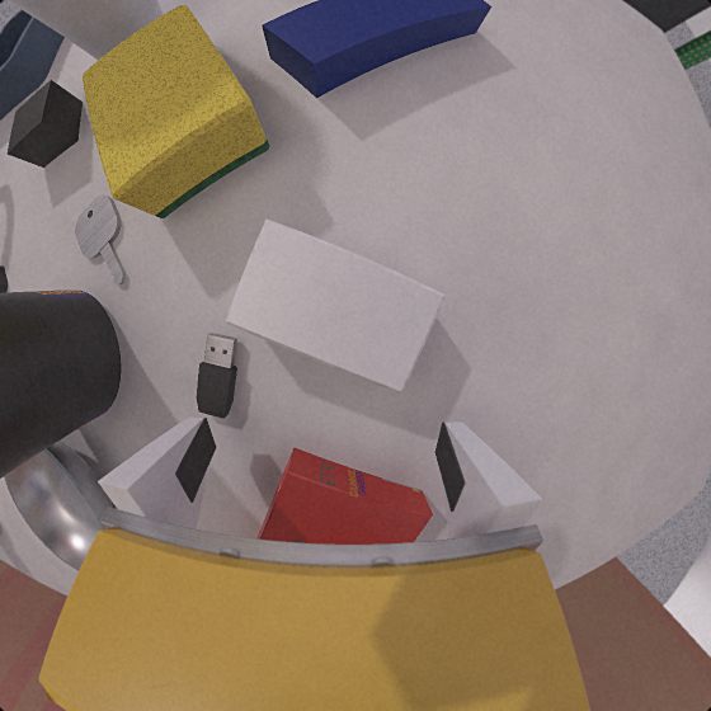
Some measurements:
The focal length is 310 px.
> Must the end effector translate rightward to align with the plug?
no
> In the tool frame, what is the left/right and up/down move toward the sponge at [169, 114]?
left by 5.0 centimeters, then up by 11.5 centimeters
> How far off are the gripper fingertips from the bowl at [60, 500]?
about 19.9 centimeters
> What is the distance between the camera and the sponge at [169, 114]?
about 6.9 centimeters
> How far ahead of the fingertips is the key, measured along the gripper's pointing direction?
about 3.9 centimeters
